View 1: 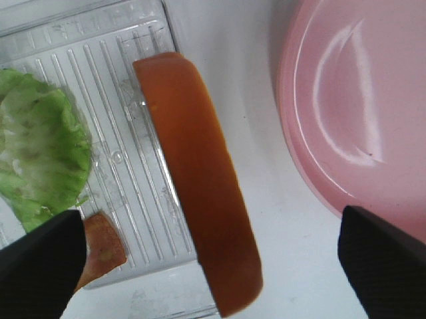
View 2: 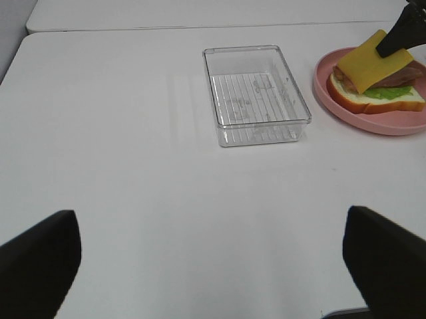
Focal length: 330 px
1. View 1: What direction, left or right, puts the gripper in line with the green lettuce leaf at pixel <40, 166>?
left
